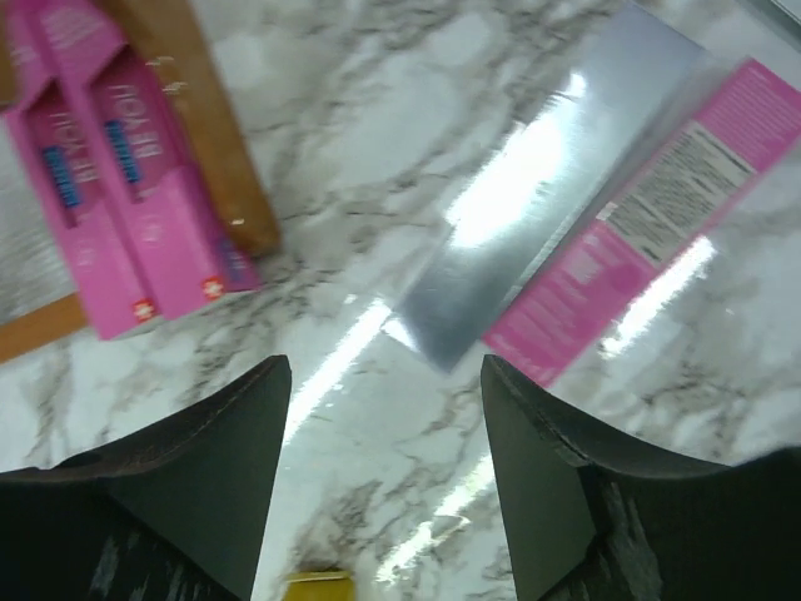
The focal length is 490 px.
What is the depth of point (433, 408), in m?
0.27
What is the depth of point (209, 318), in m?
0.29
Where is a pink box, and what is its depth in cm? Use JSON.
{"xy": [746, 128], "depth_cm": 19.6}
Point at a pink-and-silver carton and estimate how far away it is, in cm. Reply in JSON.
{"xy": [182, 247], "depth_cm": 22.3}
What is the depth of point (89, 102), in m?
0.23
